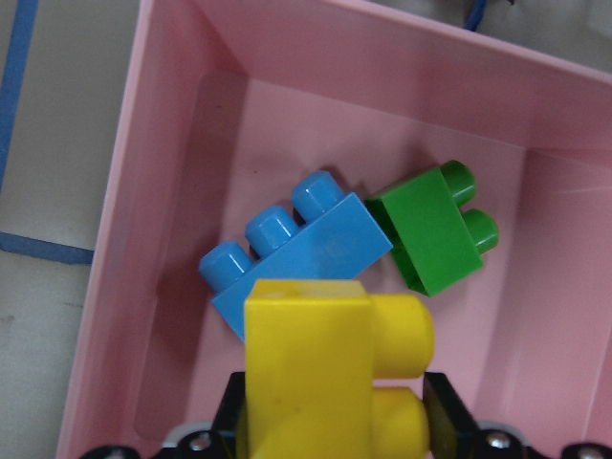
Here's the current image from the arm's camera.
### If the picture were gradually cropped from its right side, which of the blue block at [340, 239] or the green block at [441, 243] would survive longer?
the blue block

### Suppose the frame gets spun around a half turn. Would the green block at [441, 243] then be to the left or right of the blue block at [340, 239]?
left

